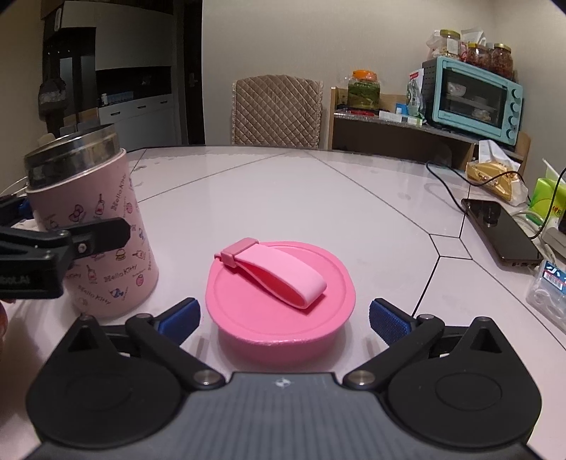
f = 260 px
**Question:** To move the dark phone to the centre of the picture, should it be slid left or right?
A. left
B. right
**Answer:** A. left

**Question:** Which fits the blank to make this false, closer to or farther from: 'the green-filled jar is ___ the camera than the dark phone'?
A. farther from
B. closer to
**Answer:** B. closer to

